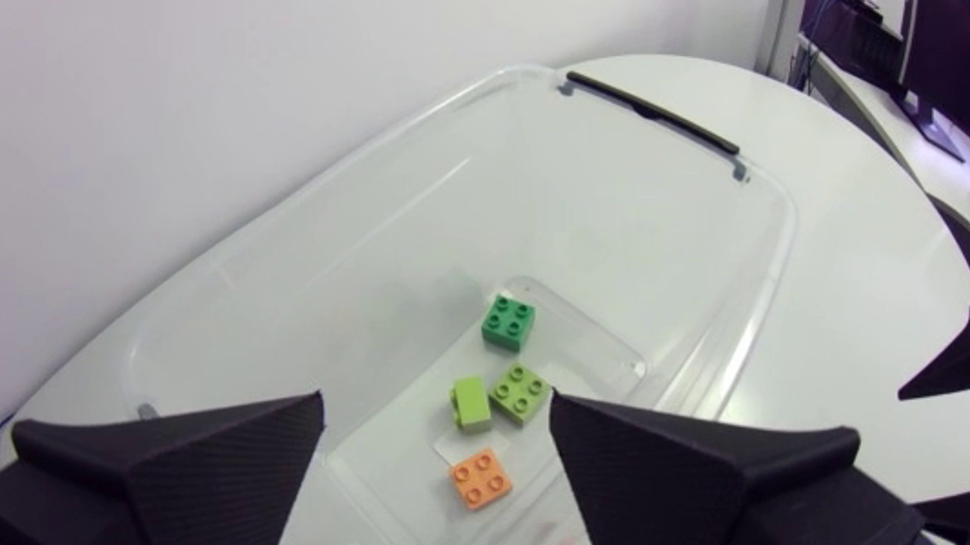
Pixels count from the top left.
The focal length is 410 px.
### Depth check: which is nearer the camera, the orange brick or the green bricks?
orange brick

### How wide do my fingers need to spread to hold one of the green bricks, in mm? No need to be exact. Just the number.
37

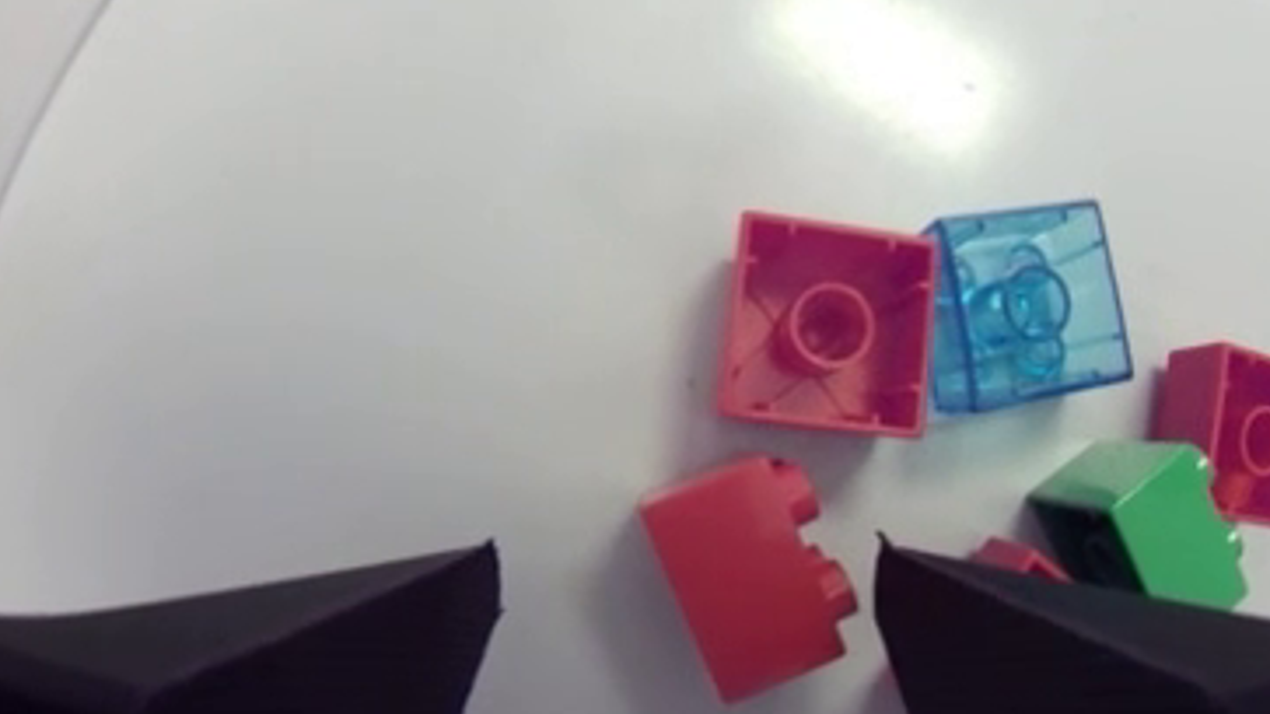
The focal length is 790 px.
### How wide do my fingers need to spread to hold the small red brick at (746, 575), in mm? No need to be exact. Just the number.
21

